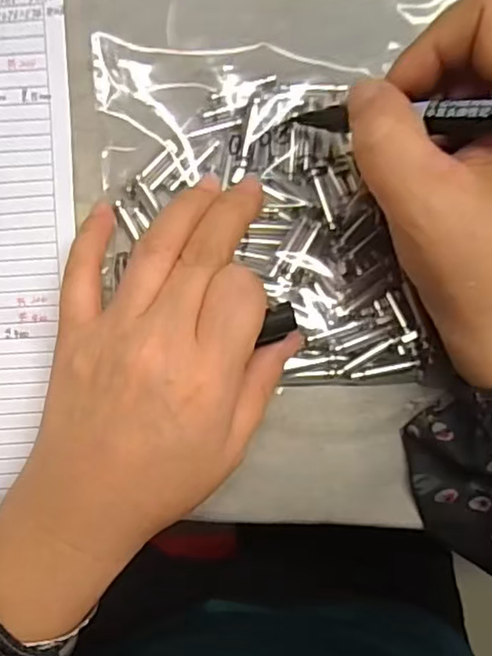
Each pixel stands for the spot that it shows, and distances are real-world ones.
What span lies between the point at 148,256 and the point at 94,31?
97 mm

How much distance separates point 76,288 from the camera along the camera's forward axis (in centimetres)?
22.3

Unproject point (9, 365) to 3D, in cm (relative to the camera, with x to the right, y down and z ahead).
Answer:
(-9.7, 1.5, 23.7)

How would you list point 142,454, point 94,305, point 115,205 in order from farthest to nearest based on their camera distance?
1. point 115,205
2. point 94,305
3. point 142,454

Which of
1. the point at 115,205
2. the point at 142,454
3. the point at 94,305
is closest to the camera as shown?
the point at 142,454

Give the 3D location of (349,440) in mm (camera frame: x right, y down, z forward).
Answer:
(43, 49, 260)

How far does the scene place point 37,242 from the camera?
0.793ft

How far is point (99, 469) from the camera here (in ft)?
0.654

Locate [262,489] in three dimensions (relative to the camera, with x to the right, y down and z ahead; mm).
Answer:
(7, 69, 251)

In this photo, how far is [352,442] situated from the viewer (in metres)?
0.261

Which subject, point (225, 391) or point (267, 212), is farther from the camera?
point (267, 212)

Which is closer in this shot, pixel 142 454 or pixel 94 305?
pixel 142 454

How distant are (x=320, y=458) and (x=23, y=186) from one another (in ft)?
0.540

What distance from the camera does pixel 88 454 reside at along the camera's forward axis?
7.94 inches

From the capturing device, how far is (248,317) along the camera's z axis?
0.694ft

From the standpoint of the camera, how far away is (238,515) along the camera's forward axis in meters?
0.249

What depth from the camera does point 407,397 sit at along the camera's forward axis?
26.7 centimetres

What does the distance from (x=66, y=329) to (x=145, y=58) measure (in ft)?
0.372

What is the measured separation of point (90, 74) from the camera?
25.5 centimetres

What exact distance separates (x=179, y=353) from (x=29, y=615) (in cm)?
10.9

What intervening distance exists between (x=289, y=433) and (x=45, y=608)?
121 millimetres

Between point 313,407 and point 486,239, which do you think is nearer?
point 486,239

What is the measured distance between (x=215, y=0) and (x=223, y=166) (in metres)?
0.065
